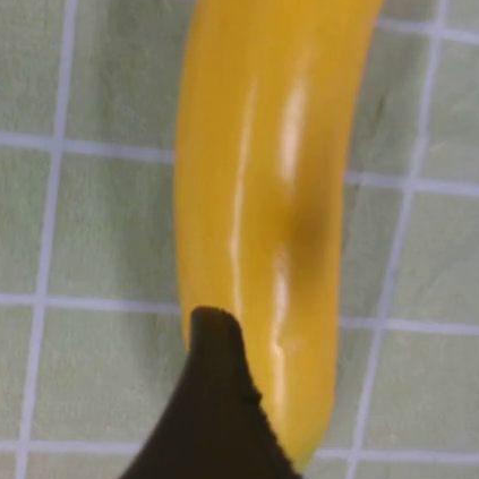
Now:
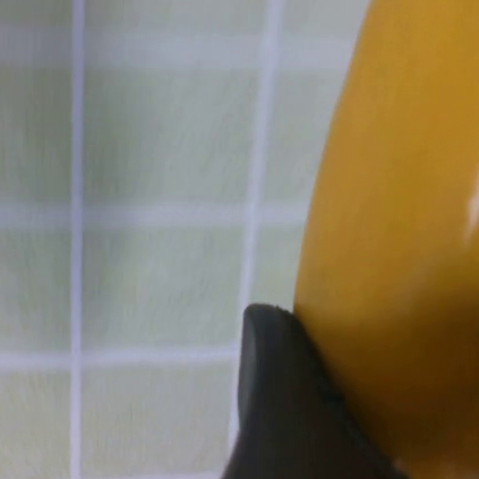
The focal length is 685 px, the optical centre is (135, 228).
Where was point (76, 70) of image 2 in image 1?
out of view
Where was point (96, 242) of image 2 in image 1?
[94, 4]
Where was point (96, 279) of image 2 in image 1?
[88, 51]
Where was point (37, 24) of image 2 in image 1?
out of view
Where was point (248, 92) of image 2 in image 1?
out of view
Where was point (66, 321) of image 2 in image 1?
[46, 100]
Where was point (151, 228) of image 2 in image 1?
out of view
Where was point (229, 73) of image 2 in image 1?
out of view
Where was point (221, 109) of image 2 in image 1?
out of view
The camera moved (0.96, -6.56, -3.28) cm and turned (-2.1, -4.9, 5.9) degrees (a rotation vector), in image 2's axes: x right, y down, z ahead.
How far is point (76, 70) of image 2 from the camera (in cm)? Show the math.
In image 1: out of view, so can't triangulate
Depth ≈ 18.6 cm
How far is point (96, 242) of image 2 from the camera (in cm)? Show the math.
In image 1: (94, 4)
Lens distortion: small
Corrected for the turn = (94, 4) rotated by (2.1, 4.9, -5.9) degrees = (128, -21)
Shift in y = -21 - 242 = -263 px
Pixels from centre = -21 - 228 = -249 px
Depth = (focal length × move down - pixels from centre × move ahead) / shift = (685 × (-6.56) - (-249) × (-3.28)) / (-263) = (-4493.6 - 816.72) / (-263) = -5310.32 / (-263) = 20.2 cm
